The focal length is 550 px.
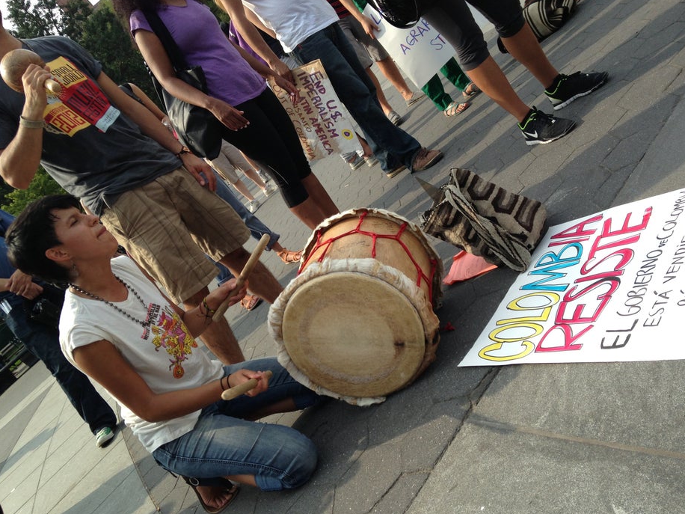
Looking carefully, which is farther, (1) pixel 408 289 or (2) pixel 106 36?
(2) pixel 106 36

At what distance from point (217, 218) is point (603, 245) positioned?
1.83 metres

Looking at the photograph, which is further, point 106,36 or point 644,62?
point 106,36

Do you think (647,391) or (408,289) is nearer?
(647,391)

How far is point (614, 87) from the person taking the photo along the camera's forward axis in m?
3.28

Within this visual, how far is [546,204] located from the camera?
2756 millimetres

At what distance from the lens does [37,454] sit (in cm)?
445

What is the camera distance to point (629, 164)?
2.57 metres

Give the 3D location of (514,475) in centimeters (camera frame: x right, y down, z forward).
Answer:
(50, 63, 159)

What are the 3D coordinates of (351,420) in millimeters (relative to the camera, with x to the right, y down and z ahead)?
(37, 693, 2334)

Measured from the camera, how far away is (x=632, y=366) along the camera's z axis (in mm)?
1624

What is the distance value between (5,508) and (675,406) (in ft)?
14.4

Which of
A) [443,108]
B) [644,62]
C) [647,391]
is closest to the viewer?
[647,391]

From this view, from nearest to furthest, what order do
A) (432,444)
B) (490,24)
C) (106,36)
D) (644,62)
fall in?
(432,444)
(644,62)
(490,24)
(106,36)

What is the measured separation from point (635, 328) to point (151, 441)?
1.84 metres

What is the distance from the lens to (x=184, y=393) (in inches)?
84.0

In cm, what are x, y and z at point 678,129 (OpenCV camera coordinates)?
(154, -58, 252)

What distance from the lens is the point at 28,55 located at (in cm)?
219

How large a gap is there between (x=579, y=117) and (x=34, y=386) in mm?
6957

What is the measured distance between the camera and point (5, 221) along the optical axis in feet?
11.1

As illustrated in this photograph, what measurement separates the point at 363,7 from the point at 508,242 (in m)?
3.39

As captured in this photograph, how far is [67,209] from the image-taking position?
2.12 meters

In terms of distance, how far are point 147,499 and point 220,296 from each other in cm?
122
